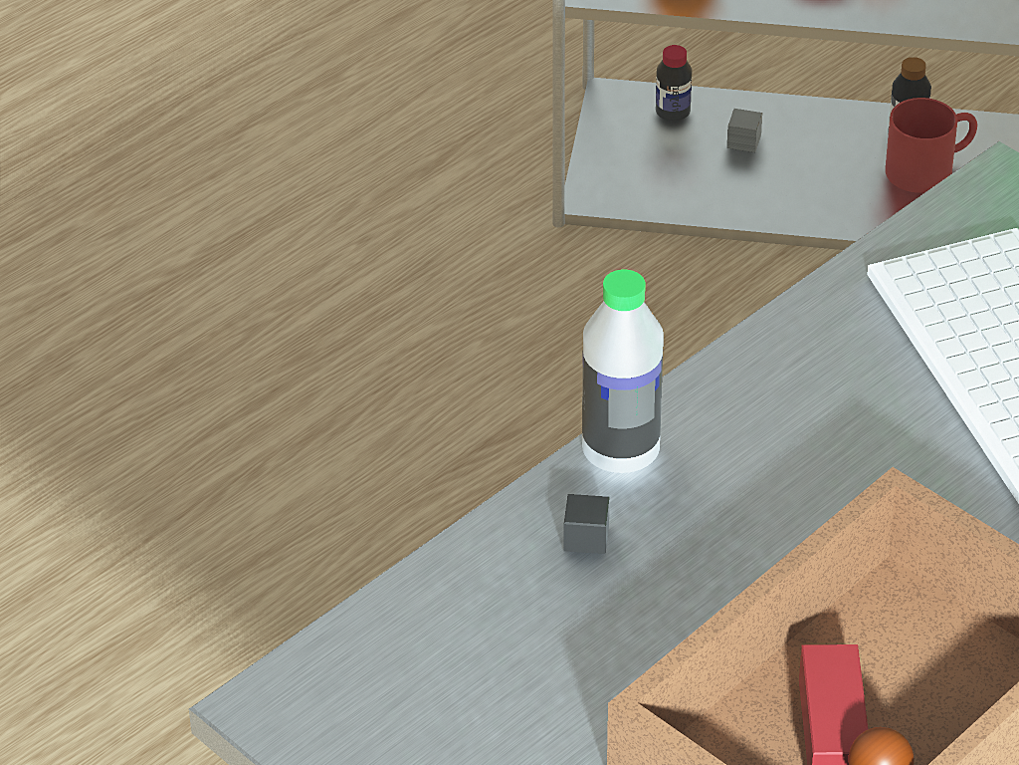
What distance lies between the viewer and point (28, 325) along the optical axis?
3.839 metres

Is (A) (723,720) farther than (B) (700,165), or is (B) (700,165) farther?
(B) (700,165)

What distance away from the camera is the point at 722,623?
85.27 inches

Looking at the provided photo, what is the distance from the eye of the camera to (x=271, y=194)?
4.010 metres

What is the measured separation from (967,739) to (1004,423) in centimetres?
36.4

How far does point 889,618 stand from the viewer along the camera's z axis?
7.430 ft

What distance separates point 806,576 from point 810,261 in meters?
1.720

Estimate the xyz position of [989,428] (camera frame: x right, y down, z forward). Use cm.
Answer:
(35.7, 3.4, 238.6)

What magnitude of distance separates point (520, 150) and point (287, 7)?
43.6 centimetres

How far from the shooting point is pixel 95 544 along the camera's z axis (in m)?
3.576

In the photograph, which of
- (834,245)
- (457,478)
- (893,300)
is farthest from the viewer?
(834,245)

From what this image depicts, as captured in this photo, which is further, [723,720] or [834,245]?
[834,245]

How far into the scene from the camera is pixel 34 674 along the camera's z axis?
3437mm

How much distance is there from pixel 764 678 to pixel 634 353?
253 millimetres

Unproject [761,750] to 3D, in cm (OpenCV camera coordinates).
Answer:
(17.1, 25.0, 217.8)

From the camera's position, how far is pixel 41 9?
14.082ft

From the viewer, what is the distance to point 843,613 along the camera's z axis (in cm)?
226.8
